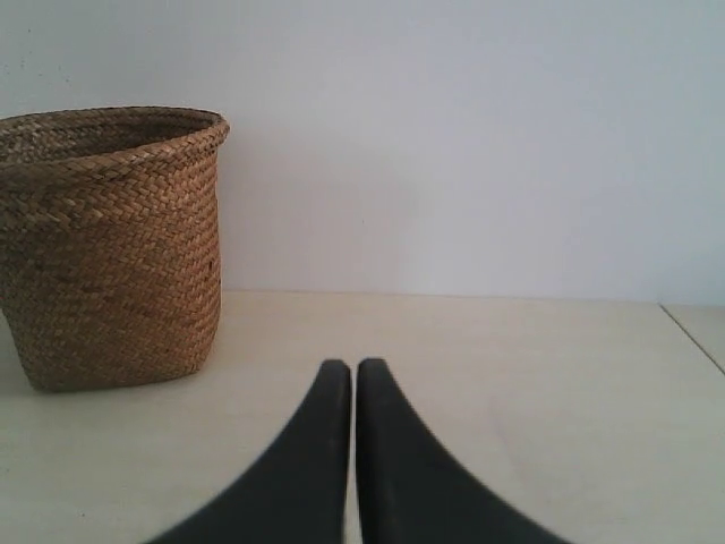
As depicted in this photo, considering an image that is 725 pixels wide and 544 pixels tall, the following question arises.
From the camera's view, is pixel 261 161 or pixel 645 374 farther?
pixel 261 161

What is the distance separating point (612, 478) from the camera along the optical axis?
44.4 cm

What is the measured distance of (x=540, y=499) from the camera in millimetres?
425

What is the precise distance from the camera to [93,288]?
471mm

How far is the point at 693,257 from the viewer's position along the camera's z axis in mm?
686

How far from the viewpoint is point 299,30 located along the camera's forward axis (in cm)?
59.0

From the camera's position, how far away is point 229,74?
24.10 inches

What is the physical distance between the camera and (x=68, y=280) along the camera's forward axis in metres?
0.462

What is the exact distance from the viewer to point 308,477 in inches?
2.87

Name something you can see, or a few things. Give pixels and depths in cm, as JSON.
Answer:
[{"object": "basket", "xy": [113, 272], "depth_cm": 47.0}]

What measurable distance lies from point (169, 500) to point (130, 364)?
14.2 cm

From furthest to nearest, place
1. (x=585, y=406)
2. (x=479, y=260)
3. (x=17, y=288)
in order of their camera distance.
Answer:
(x=479, y=260) → (x=585, y=406) → (x=17, y=288)

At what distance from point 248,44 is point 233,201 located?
7.14 inches

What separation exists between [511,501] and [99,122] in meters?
0.554

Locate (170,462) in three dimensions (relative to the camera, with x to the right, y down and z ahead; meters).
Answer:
(-0.154, 0.174, 0.454)

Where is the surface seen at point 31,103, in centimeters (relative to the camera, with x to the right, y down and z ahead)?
(-37.1, -16.1, 63.4)

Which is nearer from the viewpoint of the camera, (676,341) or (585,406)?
(585,406)

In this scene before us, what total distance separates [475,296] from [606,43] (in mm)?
325
